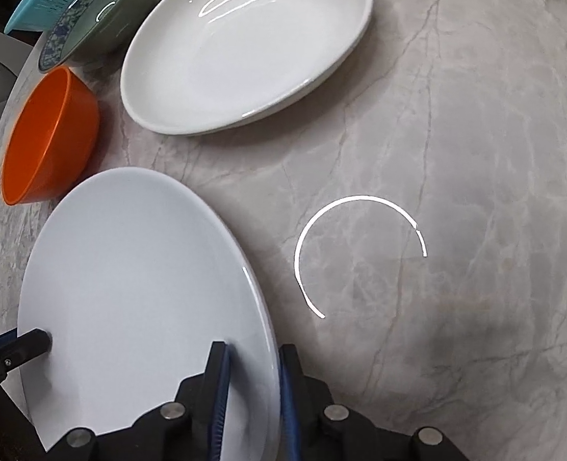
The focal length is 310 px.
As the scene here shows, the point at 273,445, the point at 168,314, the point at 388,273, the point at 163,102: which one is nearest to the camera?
the point at 273,445

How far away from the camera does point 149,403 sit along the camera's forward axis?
13.7 centimetres

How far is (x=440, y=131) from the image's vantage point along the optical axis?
0.12m

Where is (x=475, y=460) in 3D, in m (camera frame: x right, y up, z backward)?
(0.085, -0.091, -0.086)

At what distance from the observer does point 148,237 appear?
145 millimetres

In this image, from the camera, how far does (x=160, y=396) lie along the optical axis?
13.5 cm

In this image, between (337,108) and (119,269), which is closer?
(337,108)

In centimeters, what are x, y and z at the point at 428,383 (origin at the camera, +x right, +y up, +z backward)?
(5.9, -5.7, -10.3)

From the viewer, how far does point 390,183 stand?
0.401 ft

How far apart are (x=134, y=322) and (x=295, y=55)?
6.57 inches

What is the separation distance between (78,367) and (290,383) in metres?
0.16

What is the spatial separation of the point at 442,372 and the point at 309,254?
0.07m

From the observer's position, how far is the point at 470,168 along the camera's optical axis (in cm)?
11.1

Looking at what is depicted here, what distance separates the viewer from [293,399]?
0.08 metres

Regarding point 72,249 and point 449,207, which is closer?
point 449,207

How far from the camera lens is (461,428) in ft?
0.31

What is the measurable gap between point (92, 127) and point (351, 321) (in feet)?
0.64
